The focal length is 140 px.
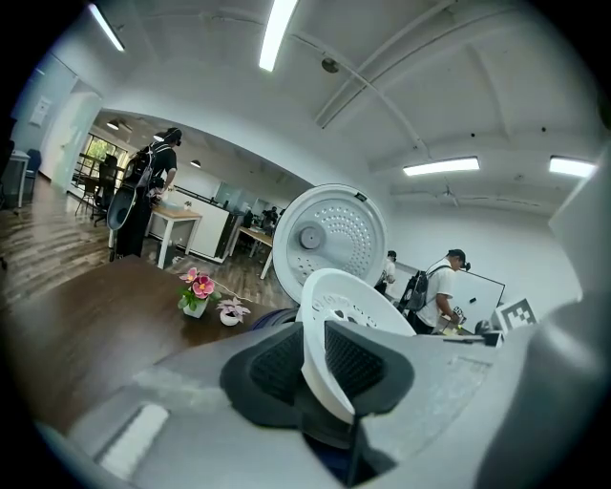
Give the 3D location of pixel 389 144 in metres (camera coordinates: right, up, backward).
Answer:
(1.506, 2.021, -2.223)

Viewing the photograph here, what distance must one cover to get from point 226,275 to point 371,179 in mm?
3658

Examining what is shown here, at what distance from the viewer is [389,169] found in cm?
265.8

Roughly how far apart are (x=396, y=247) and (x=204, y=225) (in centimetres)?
401.4

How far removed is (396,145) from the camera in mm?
2135

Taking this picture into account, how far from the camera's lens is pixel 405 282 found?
271.1 cm

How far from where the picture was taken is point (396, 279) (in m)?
2.915

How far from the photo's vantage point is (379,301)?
201mm

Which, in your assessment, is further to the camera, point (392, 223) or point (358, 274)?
point (392, 223)

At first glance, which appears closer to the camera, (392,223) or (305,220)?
(305,220)

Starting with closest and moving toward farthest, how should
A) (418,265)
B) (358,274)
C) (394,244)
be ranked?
(358,274) → (418,265) → (394,244)

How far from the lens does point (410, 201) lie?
3.055 meters

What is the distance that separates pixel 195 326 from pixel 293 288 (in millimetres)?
291

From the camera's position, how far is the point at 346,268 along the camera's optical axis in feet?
1.065

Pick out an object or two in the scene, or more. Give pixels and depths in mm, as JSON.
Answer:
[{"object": "lid", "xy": [329, 234], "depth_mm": 306}, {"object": "tray", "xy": [346, 305], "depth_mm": 191}]

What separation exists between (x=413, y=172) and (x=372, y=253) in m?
2.842

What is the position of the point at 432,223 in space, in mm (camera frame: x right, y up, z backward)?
(2515, 523, -2434)

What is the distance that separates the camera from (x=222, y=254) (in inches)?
99.52
